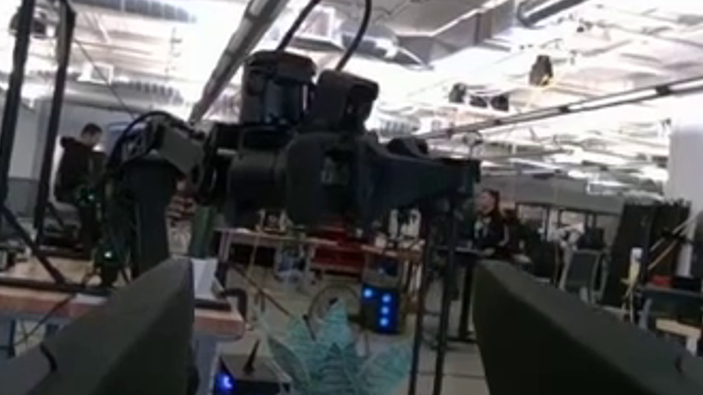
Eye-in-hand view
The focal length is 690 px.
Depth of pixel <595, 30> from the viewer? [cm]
The camera is 516.7 cm from pixel <595, 30>.
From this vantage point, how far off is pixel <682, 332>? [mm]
About 3760 mm from the camera.
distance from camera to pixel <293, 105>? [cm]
Depth: 59.6 cm.
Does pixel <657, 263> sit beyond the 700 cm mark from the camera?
no
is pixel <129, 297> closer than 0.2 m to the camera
yes
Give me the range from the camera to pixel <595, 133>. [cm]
Estimated at 582.6 cm.
